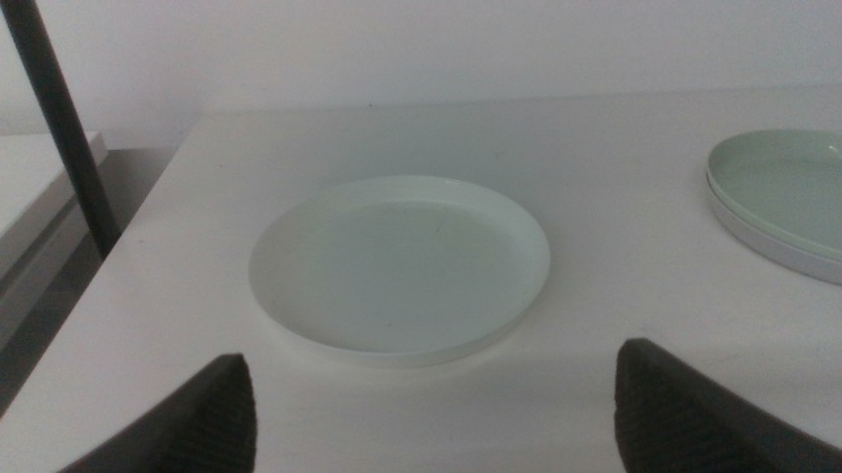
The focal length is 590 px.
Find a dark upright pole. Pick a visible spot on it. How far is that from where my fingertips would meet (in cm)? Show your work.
Where the fingertips would meet: at (440, 391), depth ~ 11.9 cm
Dark upright pole: at (59, 125), depth ~ 37.8 cm
Forward = object depth - fingertip depth = 37.8 - 11.9 = 25.9 cm
Right of the fingertips ~ -23.1 cm
Down from the fingertips ~ -10.2 cm
Straight-line distance = sqrt(forward**2 + right**2 + down**2) = sqrt(25.9**2 + (-23.1)**2 + (-10.2)**2) = 36.2 cm
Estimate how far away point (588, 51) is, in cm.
61.1
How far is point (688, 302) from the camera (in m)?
0.355
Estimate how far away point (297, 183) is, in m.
0.501
